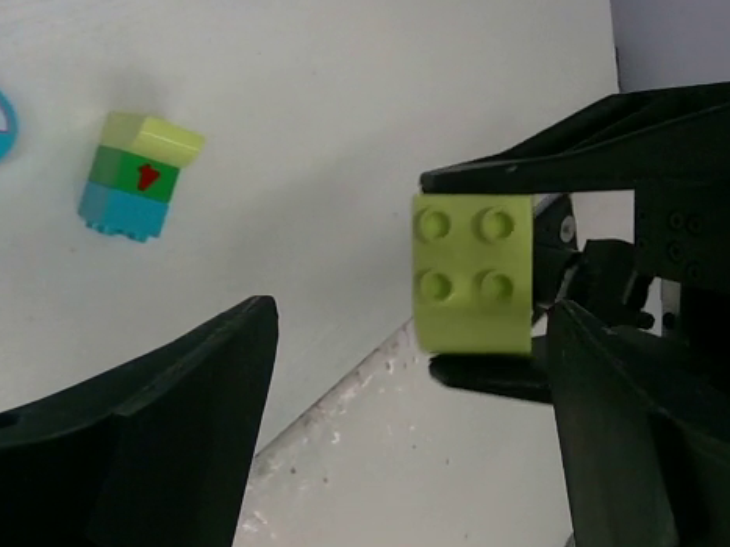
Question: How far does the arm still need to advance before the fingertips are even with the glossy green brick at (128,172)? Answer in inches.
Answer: 5.2 inches in the pointing direction.

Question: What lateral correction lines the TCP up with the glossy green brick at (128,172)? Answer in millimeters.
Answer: I'd say 143 millimeters to the left.

